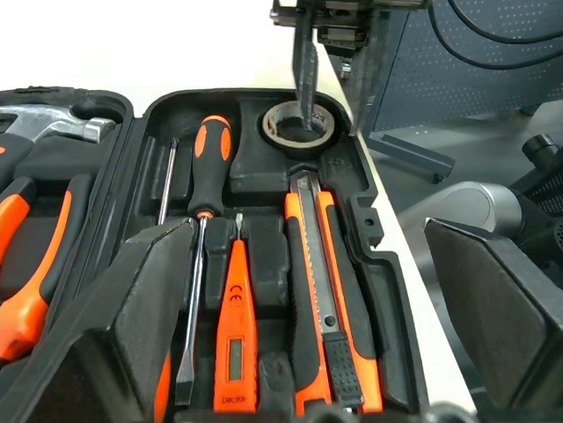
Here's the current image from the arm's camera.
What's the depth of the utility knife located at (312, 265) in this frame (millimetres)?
178 millimetres.
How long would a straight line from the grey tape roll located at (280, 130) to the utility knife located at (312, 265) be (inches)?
4.1 inches.
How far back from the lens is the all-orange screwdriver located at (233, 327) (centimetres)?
15.2 centimetres.
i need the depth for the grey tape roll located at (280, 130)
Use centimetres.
23.8 centimetres.
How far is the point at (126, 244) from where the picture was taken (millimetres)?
76 millimetres.
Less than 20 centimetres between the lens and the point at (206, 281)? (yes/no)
Yes.
